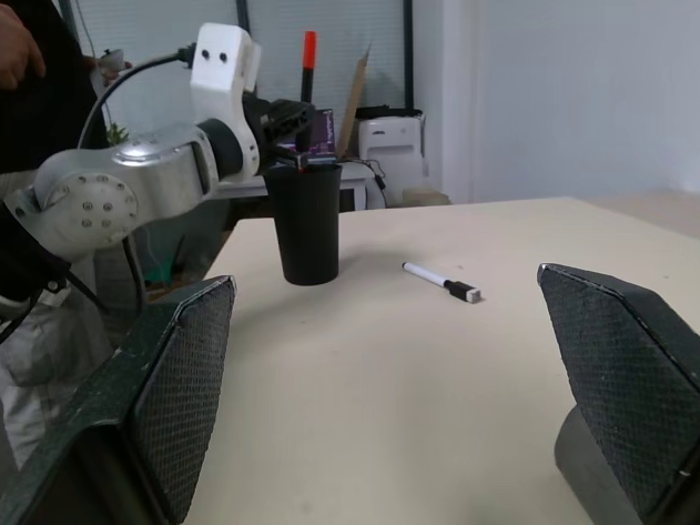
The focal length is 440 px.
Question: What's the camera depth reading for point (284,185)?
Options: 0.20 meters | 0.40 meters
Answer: 0.40 meters

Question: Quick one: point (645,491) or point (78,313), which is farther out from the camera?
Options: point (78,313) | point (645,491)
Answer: point (78,313)

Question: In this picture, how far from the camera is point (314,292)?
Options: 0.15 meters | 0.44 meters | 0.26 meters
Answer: 0.44 meters

